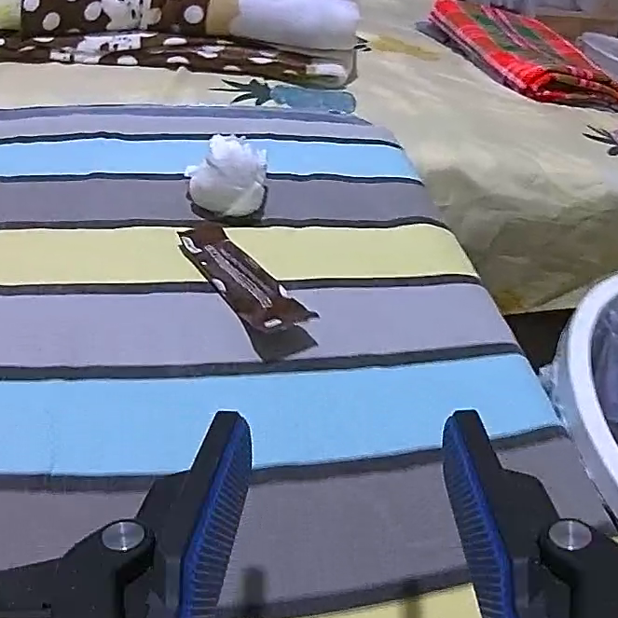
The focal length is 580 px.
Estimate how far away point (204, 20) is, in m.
0.648
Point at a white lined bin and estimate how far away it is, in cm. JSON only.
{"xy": [592, 397], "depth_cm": 24.3}
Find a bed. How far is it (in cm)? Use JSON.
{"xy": [592, 174], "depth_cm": 64.9}
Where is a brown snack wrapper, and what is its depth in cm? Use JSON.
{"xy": [249, 281], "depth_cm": 25.8}
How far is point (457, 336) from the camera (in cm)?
27.0
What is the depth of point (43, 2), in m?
0.591
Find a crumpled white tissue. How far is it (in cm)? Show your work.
Location: (226, 174)
Endpoints: (227, 135), (227, 222)
Apparent size = 222 - 135 = 87 px
Real size ≈ 4.7 cm
Distance = focal length · real size / apparent size = 580 · 4.7 / 87 = 31.3 cm
